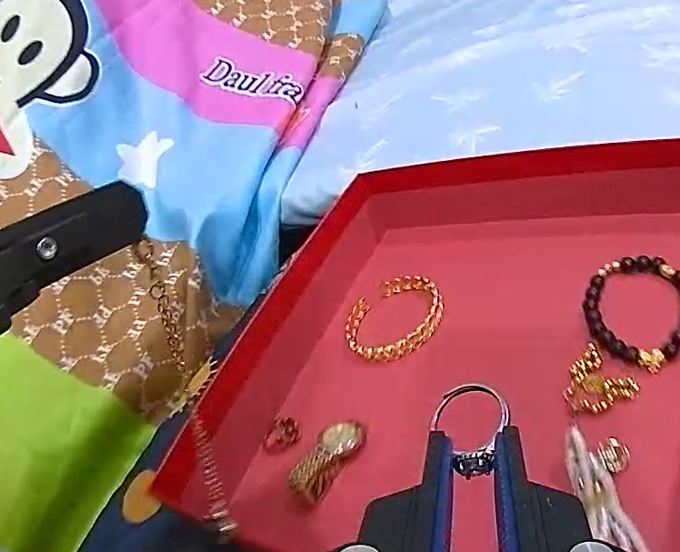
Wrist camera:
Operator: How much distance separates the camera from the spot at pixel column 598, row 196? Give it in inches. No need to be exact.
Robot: about 12in
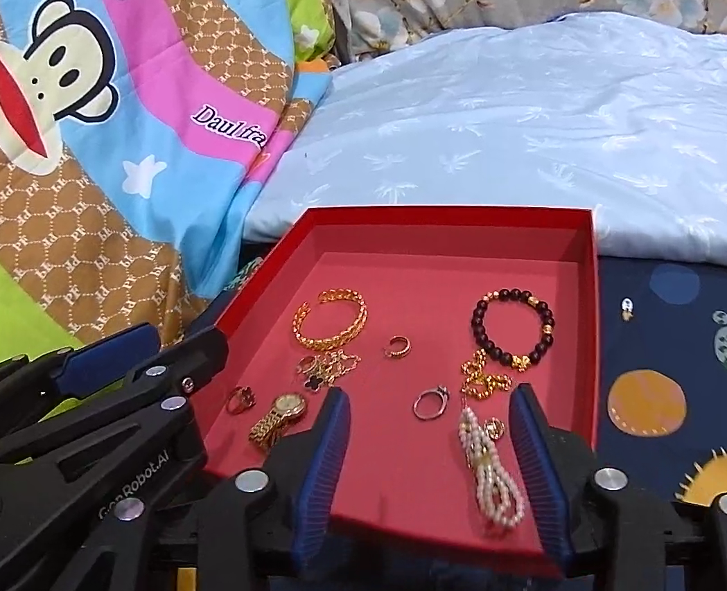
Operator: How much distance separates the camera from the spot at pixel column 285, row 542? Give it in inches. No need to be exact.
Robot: about 3in
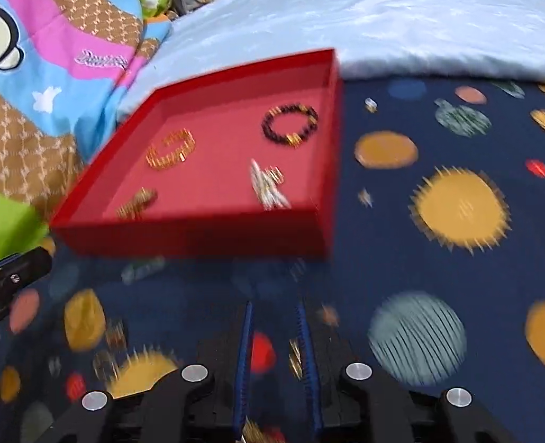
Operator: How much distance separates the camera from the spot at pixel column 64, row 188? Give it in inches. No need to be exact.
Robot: about 15in
